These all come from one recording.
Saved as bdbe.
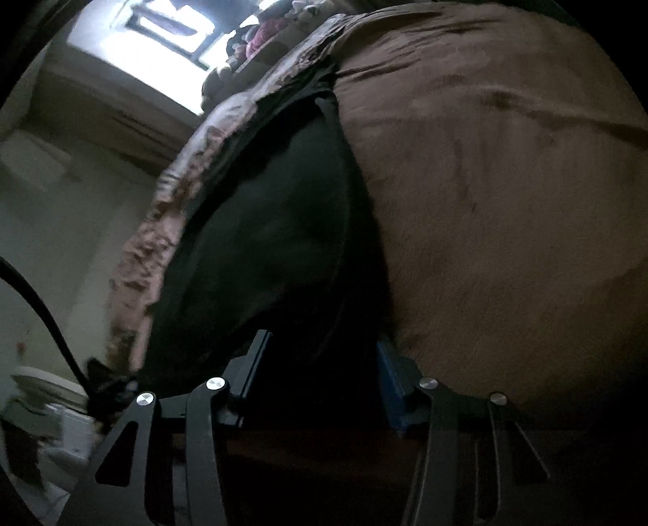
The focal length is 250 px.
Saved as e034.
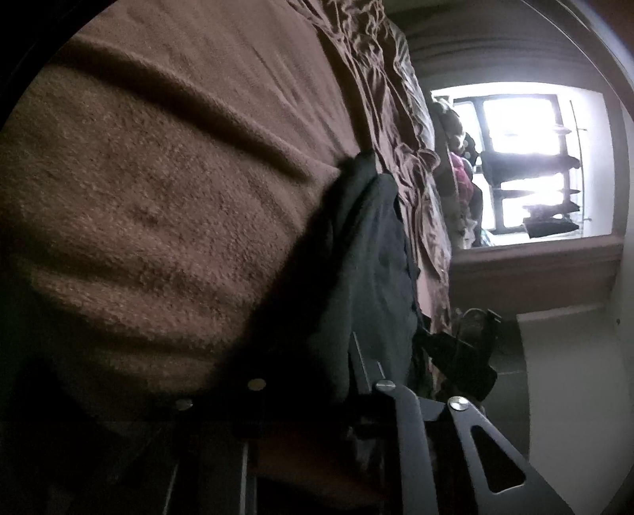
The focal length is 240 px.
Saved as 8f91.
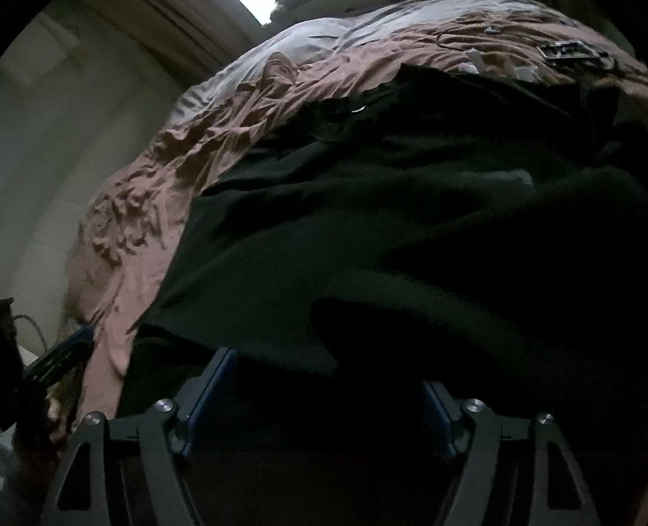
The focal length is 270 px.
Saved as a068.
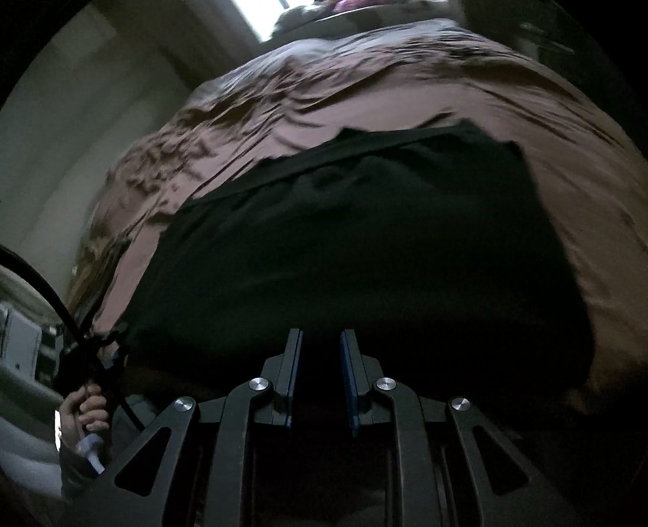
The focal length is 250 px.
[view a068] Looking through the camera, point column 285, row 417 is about 2.8 inches away.
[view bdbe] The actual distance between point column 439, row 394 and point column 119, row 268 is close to 56.7 inches.
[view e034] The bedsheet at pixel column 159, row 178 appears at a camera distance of 2.6 inches.
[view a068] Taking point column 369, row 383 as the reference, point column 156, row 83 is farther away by 33.6 inches.
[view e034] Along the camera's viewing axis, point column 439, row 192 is 59.1 inches out.
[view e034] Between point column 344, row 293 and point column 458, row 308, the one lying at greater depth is point column 458, row 308.
